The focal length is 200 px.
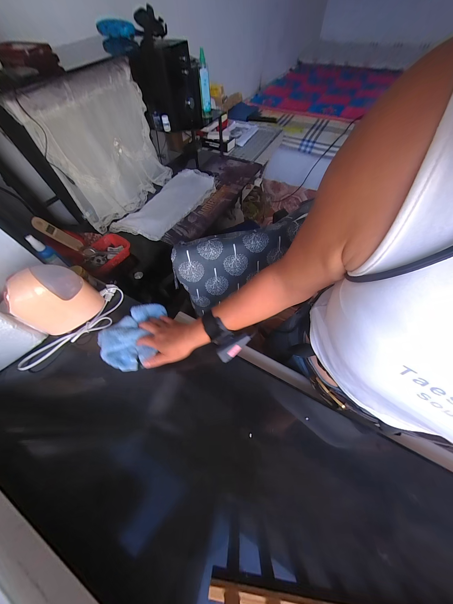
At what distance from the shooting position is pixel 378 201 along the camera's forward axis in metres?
0.134

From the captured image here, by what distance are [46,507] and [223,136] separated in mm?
2080

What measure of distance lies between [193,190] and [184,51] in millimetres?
477

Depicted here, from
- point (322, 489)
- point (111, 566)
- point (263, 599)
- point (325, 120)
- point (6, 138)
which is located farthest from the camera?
point (325, 120)

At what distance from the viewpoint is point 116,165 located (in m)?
0.802

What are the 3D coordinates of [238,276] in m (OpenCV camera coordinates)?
(0.025, -0.054, 0.429)

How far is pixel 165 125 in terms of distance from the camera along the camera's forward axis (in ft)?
2.922

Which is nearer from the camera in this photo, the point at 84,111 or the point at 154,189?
the point at 84,111

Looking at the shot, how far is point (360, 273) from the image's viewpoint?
0.166m

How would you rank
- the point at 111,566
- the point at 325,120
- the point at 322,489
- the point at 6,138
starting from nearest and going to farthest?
the point at 111,566 < the point at 6,138 < the point at 322,489 < the point at 325,120

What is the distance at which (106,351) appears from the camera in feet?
1.404

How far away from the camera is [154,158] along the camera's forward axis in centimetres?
96.1

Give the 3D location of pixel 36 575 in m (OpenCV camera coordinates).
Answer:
(-0.226, 0.326, 0.242)

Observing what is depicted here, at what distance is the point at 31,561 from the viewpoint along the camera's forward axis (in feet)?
0.829

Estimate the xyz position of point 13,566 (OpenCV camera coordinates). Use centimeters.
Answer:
(-25.0, 31.1, 23.9)

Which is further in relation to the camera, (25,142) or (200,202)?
(200,202)

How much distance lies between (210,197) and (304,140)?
1.156 metres

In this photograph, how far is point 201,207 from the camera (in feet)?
3.032

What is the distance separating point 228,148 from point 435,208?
1480 mm

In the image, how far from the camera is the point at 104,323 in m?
0.482

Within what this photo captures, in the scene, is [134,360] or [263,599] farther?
[134,360]

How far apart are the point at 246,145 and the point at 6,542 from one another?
179.9cm

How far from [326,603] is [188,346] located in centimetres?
38.2
